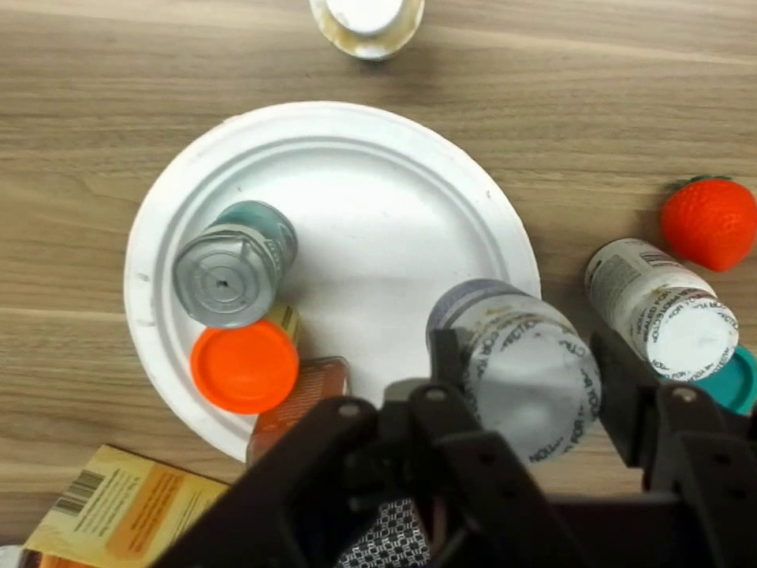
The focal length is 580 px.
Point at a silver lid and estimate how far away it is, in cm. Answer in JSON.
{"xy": [224, 286], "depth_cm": 25.2}
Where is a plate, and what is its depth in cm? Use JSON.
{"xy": [403, 215], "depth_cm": 30.8}
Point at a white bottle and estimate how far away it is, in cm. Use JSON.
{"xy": [658, 304], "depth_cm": 24.9}
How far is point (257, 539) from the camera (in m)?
0.09
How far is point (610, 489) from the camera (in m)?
0.38
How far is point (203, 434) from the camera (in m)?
0.33
